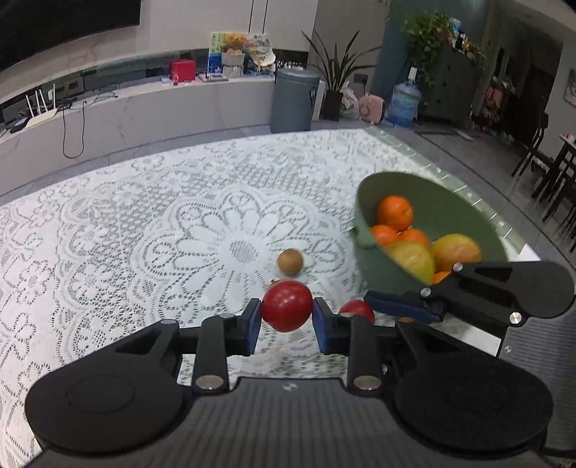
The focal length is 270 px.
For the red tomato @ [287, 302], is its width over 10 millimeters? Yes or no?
Yes.

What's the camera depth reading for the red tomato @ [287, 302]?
141 millimeters.

